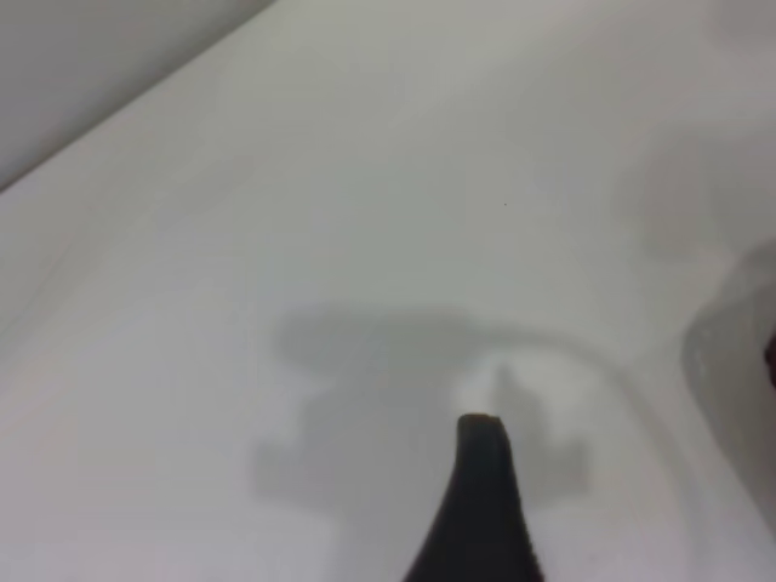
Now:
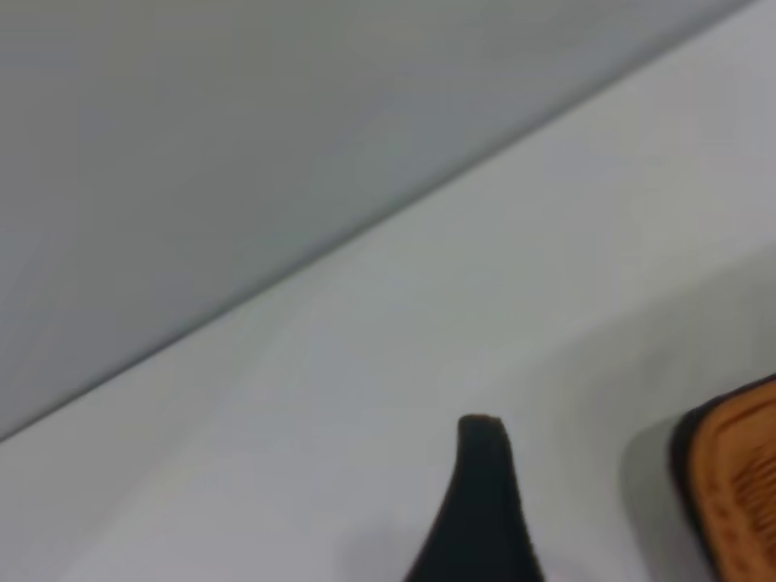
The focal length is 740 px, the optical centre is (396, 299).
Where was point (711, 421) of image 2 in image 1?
out of view
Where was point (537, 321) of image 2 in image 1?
[533, 126]
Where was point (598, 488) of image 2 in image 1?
[630, 360]
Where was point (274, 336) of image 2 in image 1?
[139, 178]
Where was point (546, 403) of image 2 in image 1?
[551, 247]
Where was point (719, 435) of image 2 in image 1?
out of view
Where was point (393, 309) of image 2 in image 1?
[316, 124]
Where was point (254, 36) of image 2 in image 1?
out of view
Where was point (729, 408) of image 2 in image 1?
out of view
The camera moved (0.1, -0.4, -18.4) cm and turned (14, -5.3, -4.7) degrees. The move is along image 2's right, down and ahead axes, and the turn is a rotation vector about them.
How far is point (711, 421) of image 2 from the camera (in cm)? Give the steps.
In image 1: out of view, so can't triangulate
Estimated depth ≈ 40.8 cm
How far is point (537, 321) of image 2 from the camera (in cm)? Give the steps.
In image 1: (533, 126)
Lens distortion: small
Corrected for the turn = (533, 126) rotated by (-14, 5.3, 4.7) degrees = (608, 323)
Disparity in x = 608 - 537 = 71 px
Pixels from centre = 608 - 396 = 212 px
Depth = (focal length · move right - pixels from centre · move ahead) / disparity = (740 · 0.1 - 212 · (-18.4)) / 71 = (74 - (-3900.8)) / 71 = 3974.8 / 71 = 56.0 cm
